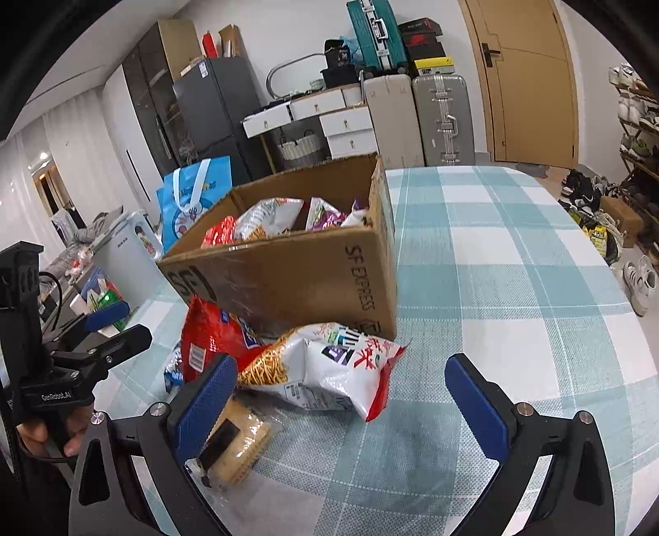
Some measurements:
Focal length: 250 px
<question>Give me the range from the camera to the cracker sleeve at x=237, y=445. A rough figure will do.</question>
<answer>15 cm</answer>
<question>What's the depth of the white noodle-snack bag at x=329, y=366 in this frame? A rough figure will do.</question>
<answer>14 cm</answer>
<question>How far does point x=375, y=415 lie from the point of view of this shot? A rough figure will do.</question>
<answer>12 cm</answer>
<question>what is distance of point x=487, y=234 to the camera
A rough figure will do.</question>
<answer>29 cm</answer>
